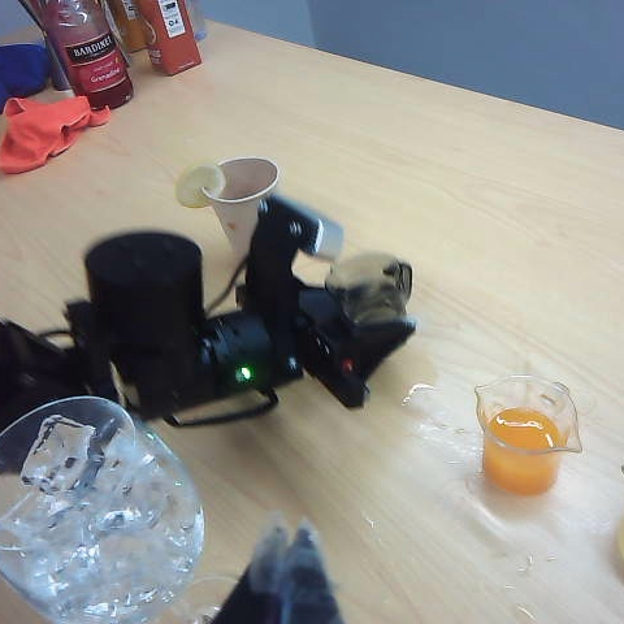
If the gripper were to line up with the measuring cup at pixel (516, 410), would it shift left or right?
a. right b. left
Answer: a.
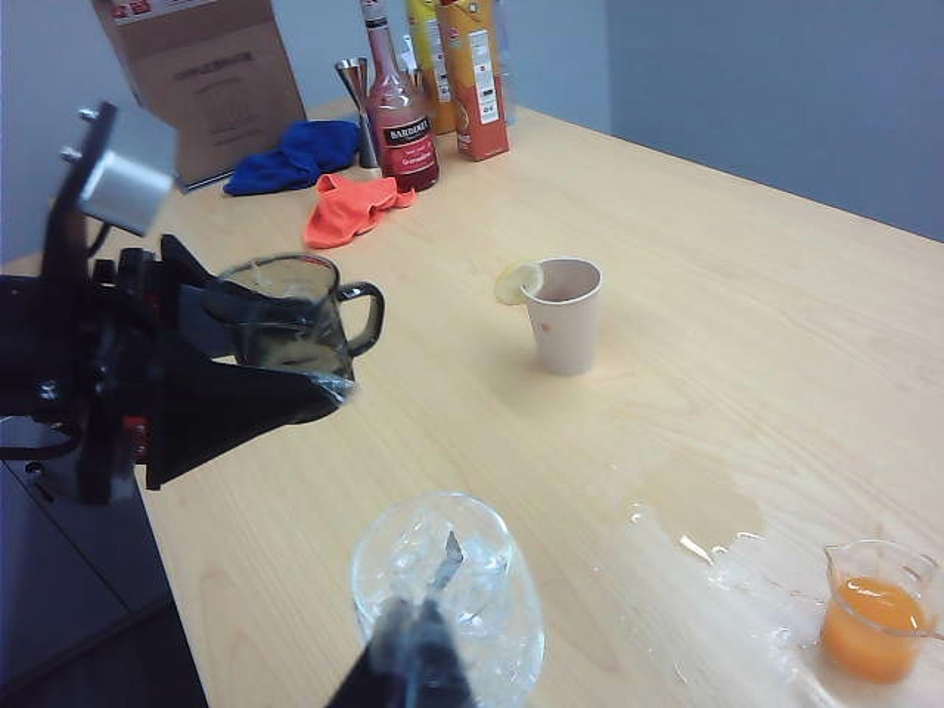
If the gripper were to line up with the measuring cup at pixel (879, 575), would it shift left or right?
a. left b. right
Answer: b.
